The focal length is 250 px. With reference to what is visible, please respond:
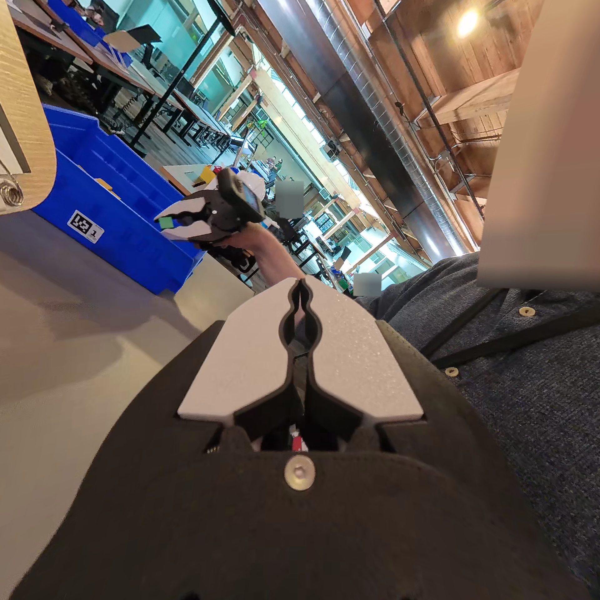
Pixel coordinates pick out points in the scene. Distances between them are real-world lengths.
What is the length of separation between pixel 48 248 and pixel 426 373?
0.463m

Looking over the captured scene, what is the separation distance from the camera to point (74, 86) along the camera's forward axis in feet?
9.182

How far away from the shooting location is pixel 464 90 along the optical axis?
9.397ft

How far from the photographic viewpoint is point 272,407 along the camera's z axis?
0.225 ft

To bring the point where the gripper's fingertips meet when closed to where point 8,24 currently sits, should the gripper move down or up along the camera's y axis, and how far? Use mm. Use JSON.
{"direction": "up", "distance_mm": 156}

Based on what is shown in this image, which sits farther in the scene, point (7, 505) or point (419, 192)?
point (419, 192)

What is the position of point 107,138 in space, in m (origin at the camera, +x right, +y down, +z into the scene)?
(-0.361, -0.304, 0.473)

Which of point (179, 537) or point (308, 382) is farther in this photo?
point (308, 382)

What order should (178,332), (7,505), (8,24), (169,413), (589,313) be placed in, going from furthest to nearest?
(178,332) > (589,313) > (7,505) > (8,24) > (169,413)

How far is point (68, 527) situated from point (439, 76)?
14.739ft

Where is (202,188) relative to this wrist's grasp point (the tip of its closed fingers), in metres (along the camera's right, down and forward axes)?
(-0.723, -0.819, 1.726)

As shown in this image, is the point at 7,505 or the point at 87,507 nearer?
the point at 87,507

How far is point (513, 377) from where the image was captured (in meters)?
0.230

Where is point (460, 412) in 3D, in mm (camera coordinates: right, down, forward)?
(41, 28, 64)

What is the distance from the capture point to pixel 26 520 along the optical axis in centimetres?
18.0

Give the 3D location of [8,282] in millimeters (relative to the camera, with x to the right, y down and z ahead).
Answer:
(-314, -18, 271)

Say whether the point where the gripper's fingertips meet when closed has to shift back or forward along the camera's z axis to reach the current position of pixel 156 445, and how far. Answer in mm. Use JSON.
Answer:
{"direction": "back", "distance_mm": 86}

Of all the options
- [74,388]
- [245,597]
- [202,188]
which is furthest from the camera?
[202,188]

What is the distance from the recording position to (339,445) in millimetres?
308

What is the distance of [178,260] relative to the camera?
15.54 inches

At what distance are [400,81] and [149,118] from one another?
3294 millimetres

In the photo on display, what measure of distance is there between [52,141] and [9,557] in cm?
28.6

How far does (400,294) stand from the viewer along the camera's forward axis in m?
0.450

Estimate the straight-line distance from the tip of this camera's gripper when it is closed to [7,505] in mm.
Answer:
262

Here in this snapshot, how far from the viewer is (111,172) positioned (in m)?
0.495

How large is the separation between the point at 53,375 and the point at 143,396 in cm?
27.5

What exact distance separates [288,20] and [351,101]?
1.159 meters
